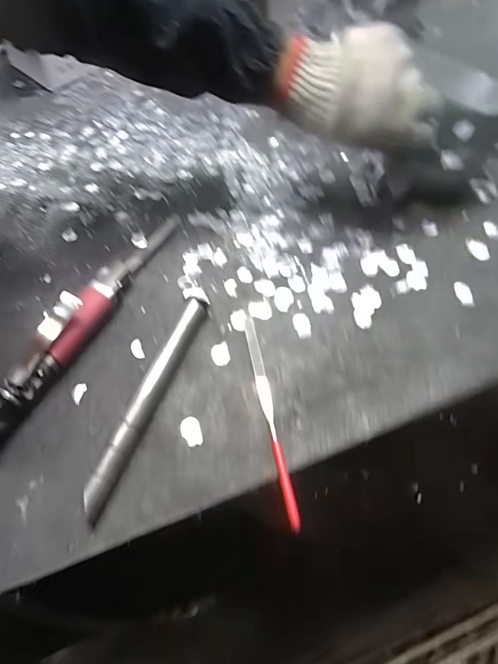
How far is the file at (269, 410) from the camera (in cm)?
32.7
